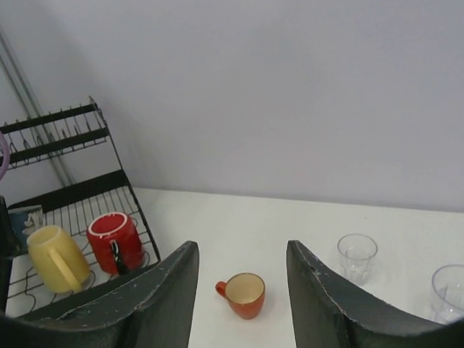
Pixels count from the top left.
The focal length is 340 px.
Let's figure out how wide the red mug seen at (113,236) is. 83 mm, roughly.
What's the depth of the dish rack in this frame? Maybe 642 mm.
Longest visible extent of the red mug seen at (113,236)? Approximately 117 mm.
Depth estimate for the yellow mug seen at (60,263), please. I'd estimate 575 mm.
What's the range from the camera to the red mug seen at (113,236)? Its depth is about 600 mm.
